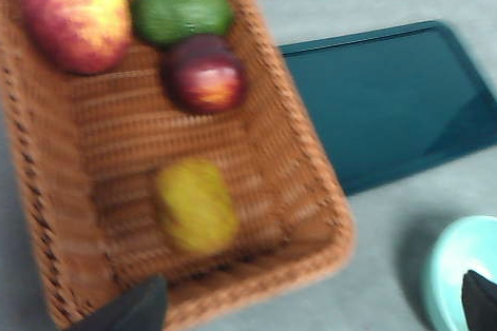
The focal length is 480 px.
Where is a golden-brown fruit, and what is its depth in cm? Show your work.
Position in the image: (194, 206)
Edge pixels: (178, 161), (211, 253)
Size in the image = √((211 - 178)² + (253 - 161)²) = 98 px
Physical size ≈ 6.8 cm
Depth = focal length × physical size / size in the image = 480 × 6.8 / 98 = 33.3 cm
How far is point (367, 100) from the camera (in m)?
0.477
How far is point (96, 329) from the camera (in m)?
0.093
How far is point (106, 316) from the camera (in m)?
0.098
